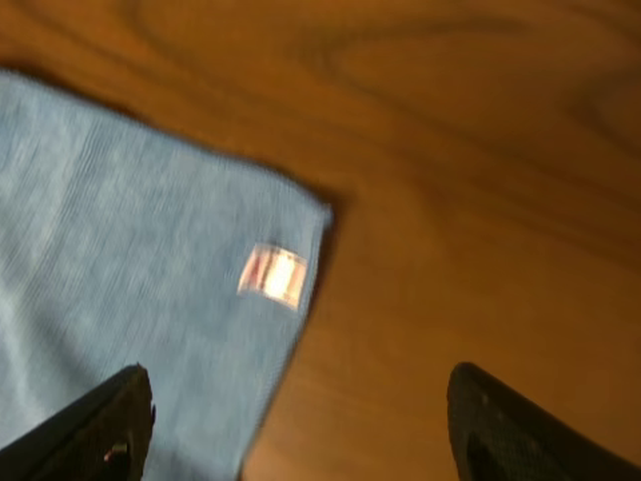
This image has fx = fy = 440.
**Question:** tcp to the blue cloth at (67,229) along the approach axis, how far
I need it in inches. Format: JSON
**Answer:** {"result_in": 5.7}

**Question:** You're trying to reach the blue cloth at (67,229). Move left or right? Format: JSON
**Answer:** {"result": "left"}

